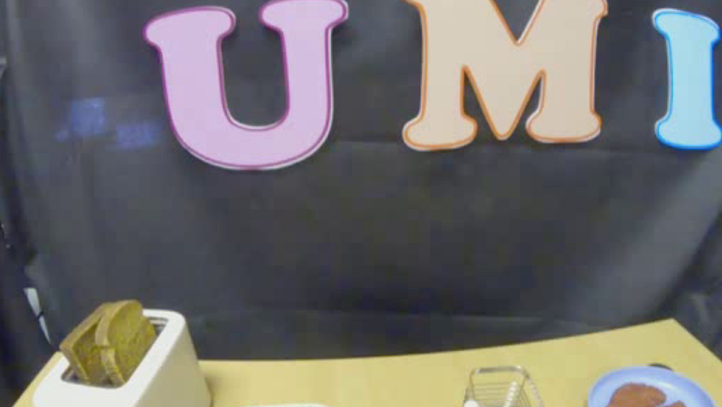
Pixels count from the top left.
- depth check: the spot at 25,244 beyond the white toaster @ 125,393? (Y/N)
- Y
- What distance is the spot at 672,90 from the camera at? Tell me briefly.
- I'd say 67.3 centimetres.
- Is the spot at 473,392 out past 90 centimetres from the camera? (Y/N)
- N
